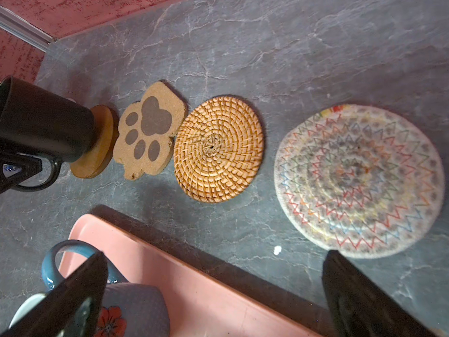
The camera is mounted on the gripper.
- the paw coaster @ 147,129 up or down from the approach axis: down
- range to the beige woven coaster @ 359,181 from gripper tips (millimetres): 129
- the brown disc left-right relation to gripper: left
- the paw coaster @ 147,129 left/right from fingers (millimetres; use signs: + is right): -80
